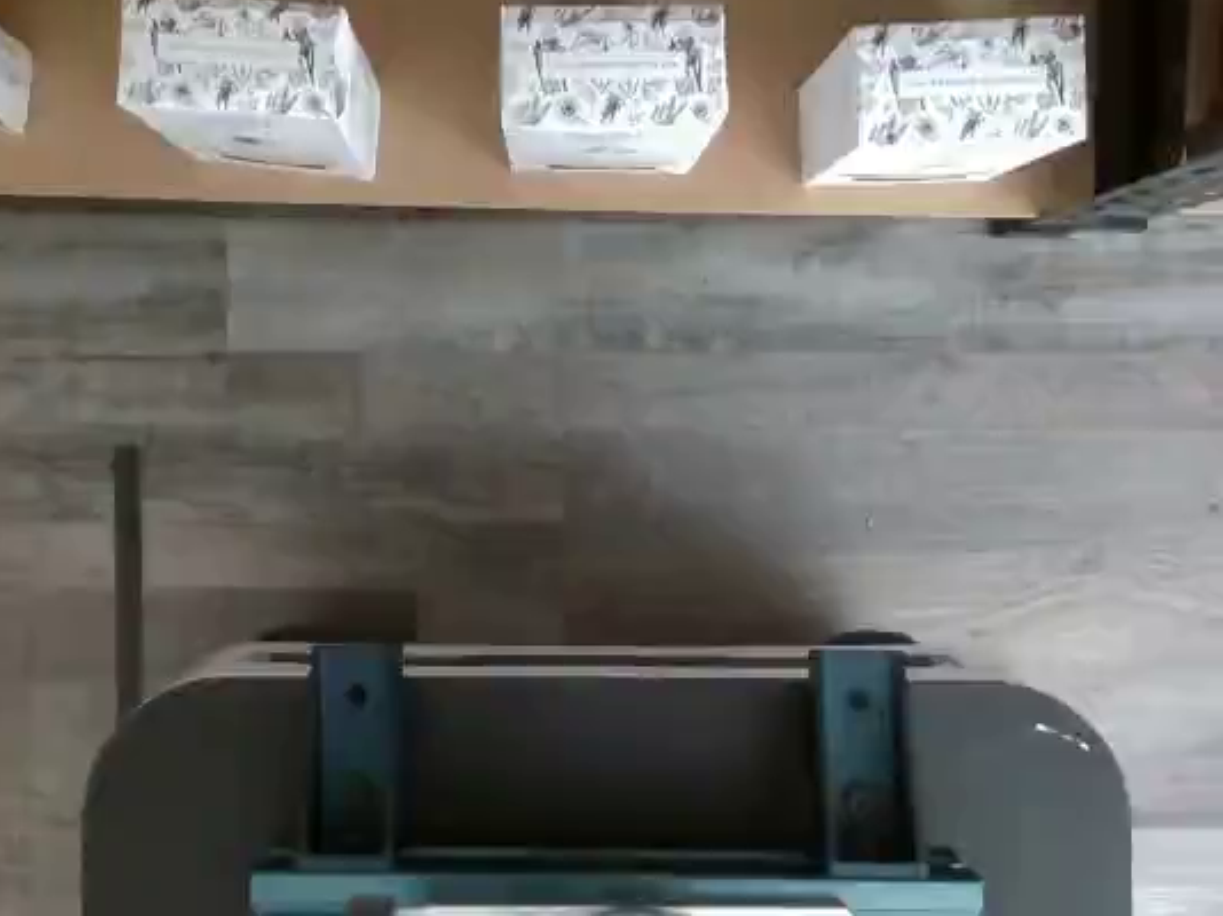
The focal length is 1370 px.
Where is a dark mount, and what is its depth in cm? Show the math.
Location: (605, 777)
Edge pixels: (90, 774), (1121, 774)
Size in the image = 1121 − 90 = 1031 px
Physical size ≈ 49.9 cm
Depth = focal length × physical size ÷ size in the image = 1370 × 49.9 ÷ 1031 = 66.3 cm
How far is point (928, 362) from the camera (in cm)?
99.8
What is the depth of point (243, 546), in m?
1.014
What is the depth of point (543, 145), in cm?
81.3
